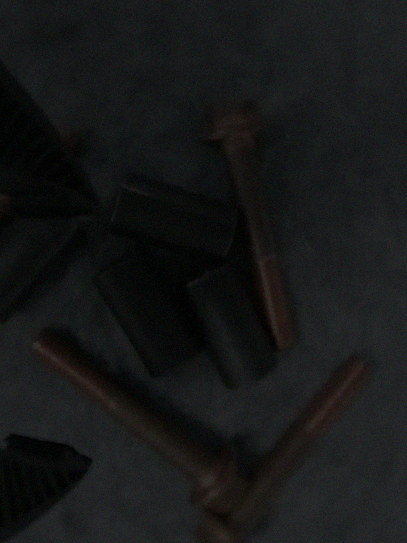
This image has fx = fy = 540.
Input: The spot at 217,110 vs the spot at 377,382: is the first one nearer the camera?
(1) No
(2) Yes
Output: 2
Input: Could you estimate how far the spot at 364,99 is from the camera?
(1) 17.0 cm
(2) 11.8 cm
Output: 1
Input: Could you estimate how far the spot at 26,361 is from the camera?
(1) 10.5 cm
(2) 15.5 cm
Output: 2
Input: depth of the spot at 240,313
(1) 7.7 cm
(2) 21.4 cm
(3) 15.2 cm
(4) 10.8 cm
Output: 3
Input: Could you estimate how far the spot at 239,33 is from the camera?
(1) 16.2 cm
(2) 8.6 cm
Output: 1
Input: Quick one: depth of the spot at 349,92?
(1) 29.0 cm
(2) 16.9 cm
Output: 2
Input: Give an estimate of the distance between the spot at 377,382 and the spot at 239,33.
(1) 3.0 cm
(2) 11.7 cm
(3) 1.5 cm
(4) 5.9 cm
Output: 2
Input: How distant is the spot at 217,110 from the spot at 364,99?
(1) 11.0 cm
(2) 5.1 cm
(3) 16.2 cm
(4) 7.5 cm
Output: 2
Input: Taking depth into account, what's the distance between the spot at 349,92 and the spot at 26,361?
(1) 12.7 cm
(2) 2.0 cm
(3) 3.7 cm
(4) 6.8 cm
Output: 1
